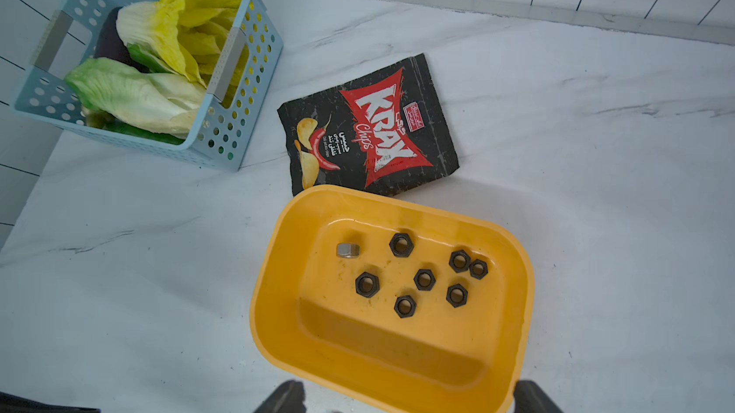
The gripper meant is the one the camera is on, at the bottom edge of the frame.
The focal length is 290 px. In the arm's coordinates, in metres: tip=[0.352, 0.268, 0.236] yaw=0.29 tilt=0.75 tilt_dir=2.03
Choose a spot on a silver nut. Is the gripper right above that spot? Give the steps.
Silver nut: pixel (348, 250)
Spot straight below the gripper: (442, 342)
Gap right in the picture ~ -0.097 m
Gap up in the picture ~ 0.087 m
Picture right, in the arm's axes = (cos(yaw), sin(yaw)) = (cos(0.29), sin(0.29)) = (0.958, 0.286)
Picture up, in the arm's axes = (-sin(yaw), cos(yaw)) = (-0.286, 0.958)
Move = gap right * picture right + gap up * picture up = -0.097 * (0.958, 0.286) + 0.087 * (-0.286, 0.958) = (-0.118, 0.056) m
Goal = tip + move = (0.352, 0.268) + (-0.118, 0.056) = (0.234, 0.324) m
Length of the move = sqrt((-0.118)**2 + 0.056**2) = 0.131 m
Lined up (within 0.02 m)? 0.131 >= 0.02, so no
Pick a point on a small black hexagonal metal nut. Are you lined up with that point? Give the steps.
Small black hexagonal metal nut: pixel (365, 281)
Spot straight below the gripper: (442, 342)
Gap right in the picture ~ -0.084 m
Gap up in the picture ~ 0.059 m
Picture right, in the arm's axes = (cos(yaw), sin(yaw)) = (cos(0.29), sin(0.29)) = (0.958, 0.286)
Picture up, in the arm's axes = (-sin(yaw), cos(yaw)) = (-0.286, 0.958)
Move = gap right * picture right + gap up * picture up = -0.084 * (0.958, 0.286) + 0.059 * (-0.286, 0.958) = (-0.097, 0.032) m
Goal = tip + move = (0.352, 0.268) + (-0.097, 0.032) = (0.255, 0.300) m
Length of the move = sqrt((-0.097)**2 + 0.032**2) = 0.102 m
Lined up (within 0.02 m)? 0.102 >= 0.02, so no
